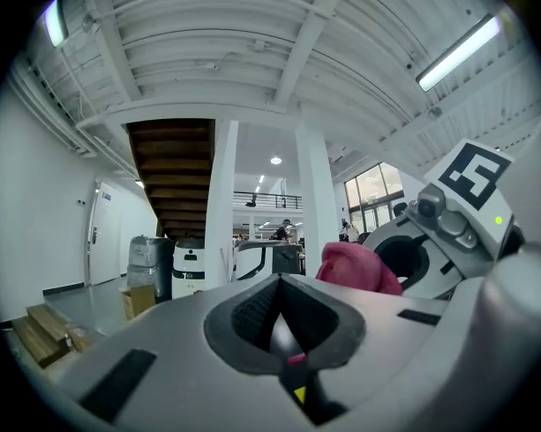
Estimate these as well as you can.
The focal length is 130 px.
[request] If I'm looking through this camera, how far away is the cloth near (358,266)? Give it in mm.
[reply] 92
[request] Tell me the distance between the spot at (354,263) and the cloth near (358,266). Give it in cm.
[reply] 0.5
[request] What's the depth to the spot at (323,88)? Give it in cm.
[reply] 101.7
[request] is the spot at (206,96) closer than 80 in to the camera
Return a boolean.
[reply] True
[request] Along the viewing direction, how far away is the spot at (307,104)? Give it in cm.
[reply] 125.7
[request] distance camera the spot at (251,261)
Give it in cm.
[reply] 132.2
